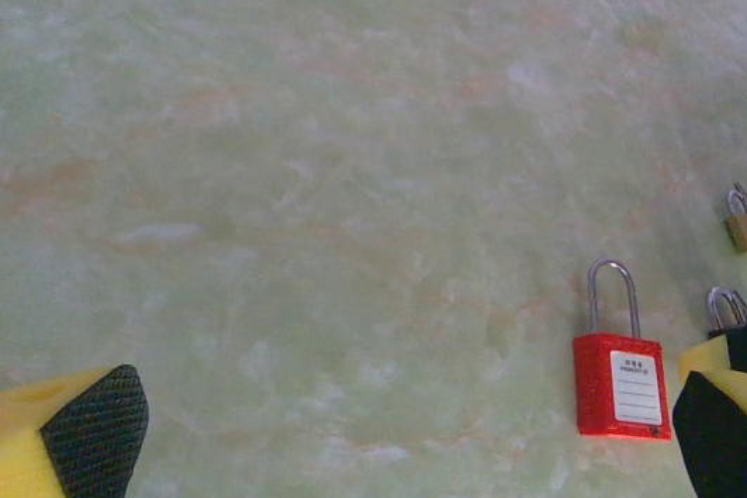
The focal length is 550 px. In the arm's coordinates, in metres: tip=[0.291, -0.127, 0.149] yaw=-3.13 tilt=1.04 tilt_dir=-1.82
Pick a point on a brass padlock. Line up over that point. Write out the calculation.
Brass padlock: pixel (744, 225)
Spot straight below the gripper: (263, 417)
Offset right in the image ≈ 0.284 m
Offset up in the image ≈ 0.127 m
Image right, in the arm's axes = (cos(yaw), sin(yaw)) = (cos(-3.13), sin(-3.13)) = (-1.000, -0.012)
Image up, in the arm's axes = (-sin(yaw), cos(yaw)) = (0.012, -1.000)
Move = offset right · image right + offset up · image up = 0.284 · (-1.000, -0.012) + 0.127 · (0.012, -1.000) = (-0.282, -0.130) m
New position = tip + move = (0.291, -0.127) + (-0.282, -0.130) = (0.009, -0.257) m
Length of the move = √((-0.282)² + (-0.130)²) = 0.311 m
Lined up already (within 0.02 m)? 0.311 ≥ 0.02, so no
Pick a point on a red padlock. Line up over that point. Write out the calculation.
Red padlock: pixel (619, 373)
Spot straight below the gripper: (263, 417)
Offset right in the image ≈ 0.155 m
Offset up in the image ≈ 0.026 m
Image right, in the arm's axes = (cos(yaw), sin(yaw)) = (cos(-3.13), sin(-3.13)) = (-1.000, -0.012)
Image up, in the arm's axes = (-sin(yaw), cos(yaw)) = (0.012, -1.000)
Move = offset right · image right + offset up · image up = 0.155 · (-1.000, -0.012) + 0.026 · (0.012, -1.000) = (-0.155, -0.028) m
New position = tip + move = (0.291, -0.127) + (-0.155, -0.028) = (0.136, -0.155) m
Length of the move = √((-0.155)² + (-0.028)²) = 0.158 m
Lined up already (within 0.02 m)? 0.158 ≥ 0.02, so no
